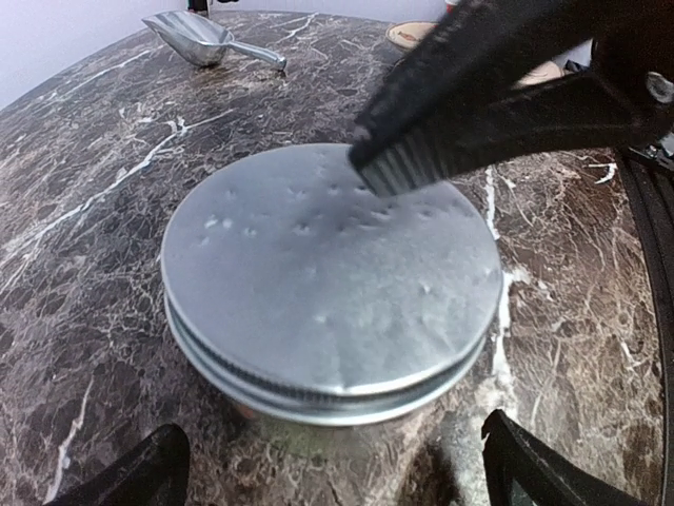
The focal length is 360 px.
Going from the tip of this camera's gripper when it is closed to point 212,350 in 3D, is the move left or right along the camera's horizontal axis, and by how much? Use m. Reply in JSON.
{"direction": "left", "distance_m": 0.023}

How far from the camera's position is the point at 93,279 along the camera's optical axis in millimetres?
155

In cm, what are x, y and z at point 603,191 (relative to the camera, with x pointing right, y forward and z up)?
(20.1, 20.8, 4.6)

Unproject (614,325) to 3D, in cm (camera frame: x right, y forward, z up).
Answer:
(14.2, 13.8, -3.5)

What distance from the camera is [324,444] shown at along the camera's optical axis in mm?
112

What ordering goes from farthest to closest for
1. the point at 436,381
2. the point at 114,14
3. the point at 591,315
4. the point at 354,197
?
the point at 114,14 → the point at 591,315 → the point at 354,197 → the point at 436,381

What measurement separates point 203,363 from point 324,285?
0.03 metres

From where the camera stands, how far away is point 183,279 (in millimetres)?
70

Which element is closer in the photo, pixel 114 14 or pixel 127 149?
pixel 127 149

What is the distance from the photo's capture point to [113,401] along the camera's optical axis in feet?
0.38

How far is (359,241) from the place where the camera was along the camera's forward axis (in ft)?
0.26

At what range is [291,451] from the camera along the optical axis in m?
0.11

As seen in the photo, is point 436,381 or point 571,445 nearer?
point 436,381

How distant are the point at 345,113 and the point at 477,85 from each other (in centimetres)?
23.1

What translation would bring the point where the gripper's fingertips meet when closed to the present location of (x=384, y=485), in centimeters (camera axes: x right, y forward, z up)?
(1.6, 1.0, -2.2)

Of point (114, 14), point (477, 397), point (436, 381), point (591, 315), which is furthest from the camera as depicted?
point (114, 14)

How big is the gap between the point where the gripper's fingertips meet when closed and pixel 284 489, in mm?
30

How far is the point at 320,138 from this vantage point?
23.1cm

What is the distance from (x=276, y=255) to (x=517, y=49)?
0.192 ft

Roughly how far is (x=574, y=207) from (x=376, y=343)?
20.5 cm

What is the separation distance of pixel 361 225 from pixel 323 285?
2.0cm

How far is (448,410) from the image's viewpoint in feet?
0.39

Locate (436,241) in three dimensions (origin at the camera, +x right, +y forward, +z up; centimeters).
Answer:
(2.5, 8.0, 0.3)

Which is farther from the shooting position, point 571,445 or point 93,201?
point 93,201

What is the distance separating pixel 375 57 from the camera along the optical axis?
0.34 metres

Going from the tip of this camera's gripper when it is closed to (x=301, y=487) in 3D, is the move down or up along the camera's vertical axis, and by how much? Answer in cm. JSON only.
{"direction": "down", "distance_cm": 2.2}

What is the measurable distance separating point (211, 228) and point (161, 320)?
8.2 centimetres
